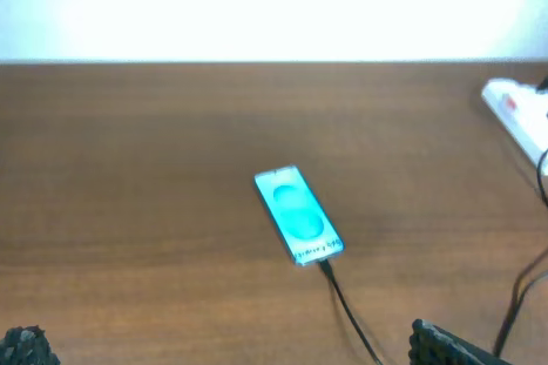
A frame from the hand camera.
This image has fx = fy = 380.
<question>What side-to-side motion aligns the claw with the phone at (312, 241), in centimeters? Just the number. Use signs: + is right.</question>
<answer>+9.8</answer>
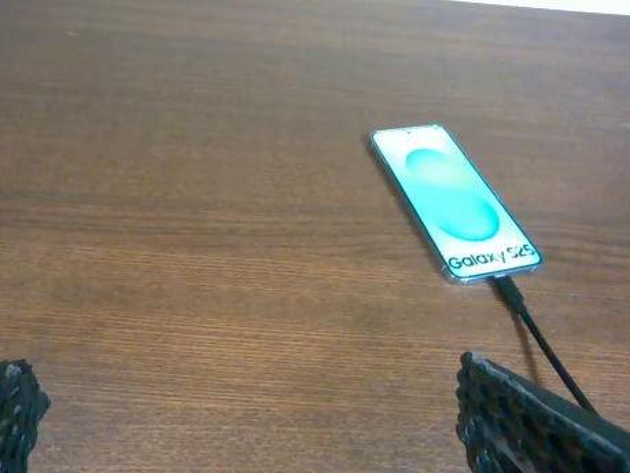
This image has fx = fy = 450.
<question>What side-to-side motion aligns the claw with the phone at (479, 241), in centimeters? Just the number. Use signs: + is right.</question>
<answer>+15.6</answer>
